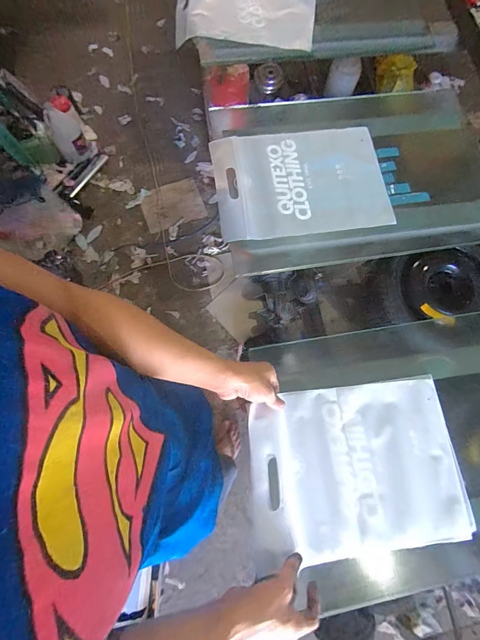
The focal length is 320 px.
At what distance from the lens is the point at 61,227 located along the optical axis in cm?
150.7

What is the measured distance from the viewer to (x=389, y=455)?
56.6 cm

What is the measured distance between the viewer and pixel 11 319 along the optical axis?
0.790 ft

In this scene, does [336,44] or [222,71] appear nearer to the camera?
[336,44]

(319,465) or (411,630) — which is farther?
(411,630)

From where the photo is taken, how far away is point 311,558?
533mm

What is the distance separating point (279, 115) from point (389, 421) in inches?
26.48

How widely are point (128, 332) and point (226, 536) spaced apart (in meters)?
1.207

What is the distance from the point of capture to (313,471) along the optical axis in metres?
0.559

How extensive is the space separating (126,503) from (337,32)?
1.032m

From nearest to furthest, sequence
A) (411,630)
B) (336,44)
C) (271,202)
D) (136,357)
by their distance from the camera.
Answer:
(136,357), (271,202), (336,44), (411,630)

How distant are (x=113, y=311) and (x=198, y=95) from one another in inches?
75.51

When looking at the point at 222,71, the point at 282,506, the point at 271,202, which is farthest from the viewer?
the point at 222,71

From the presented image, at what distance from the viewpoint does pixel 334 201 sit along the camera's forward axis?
2.177ft

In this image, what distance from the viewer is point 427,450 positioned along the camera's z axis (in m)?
0.560

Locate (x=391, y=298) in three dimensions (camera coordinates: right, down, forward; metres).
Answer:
(0.618, -0.095, 1.276)

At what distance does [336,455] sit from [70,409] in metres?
0.443

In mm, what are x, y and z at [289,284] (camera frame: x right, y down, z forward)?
(222, -164, 1406)

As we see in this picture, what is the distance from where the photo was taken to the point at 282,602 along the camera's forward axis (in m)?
0.439

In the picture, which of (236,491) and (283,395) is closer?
(283,395)

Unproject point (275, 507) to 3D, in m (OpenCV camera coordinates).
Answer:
(0.057, 0.277, 0.512)

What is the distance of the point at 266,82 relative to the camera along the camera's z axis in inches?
58.12

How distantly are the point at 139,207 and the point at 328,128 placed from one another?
3.668 feet
